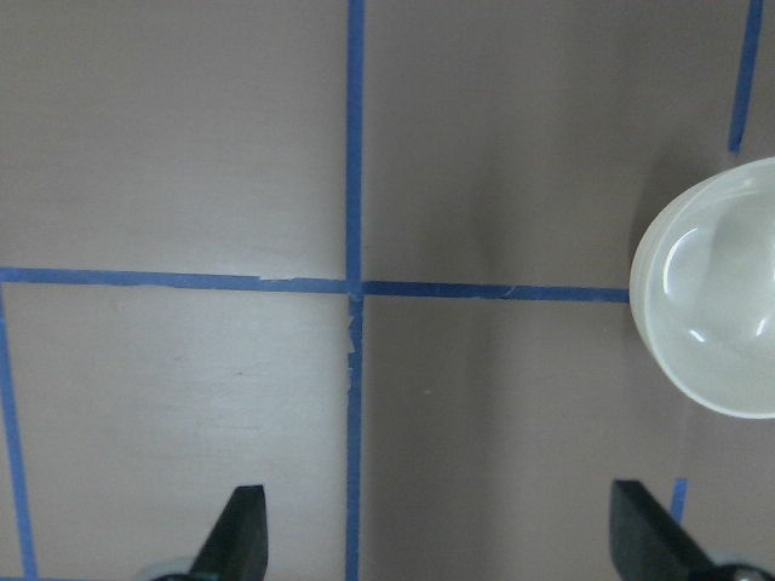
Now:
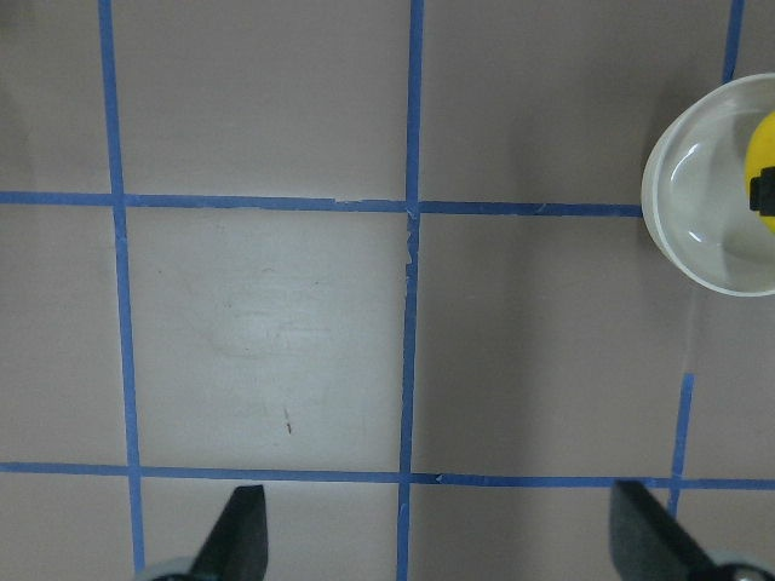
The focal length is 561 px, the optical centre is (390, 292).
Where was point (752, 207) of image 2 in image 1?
moved
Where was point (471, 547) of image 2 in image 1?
out of view
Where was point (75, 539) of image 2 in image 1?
out of view
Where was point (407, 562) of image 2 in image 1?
out of view
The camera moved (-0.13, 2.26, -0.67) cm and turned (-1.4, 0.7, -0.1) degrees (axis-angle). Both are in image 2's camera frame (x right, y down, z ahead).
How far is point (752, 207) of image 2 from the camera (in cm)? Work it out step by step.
In image 1: it moved, so can't triangulate
Depth by eye: about 33.4 cm
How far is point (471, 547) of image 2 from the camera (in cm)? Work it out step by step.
In image 1: out of view, so can't triangulate
Depth by eye: about 51.0 cm
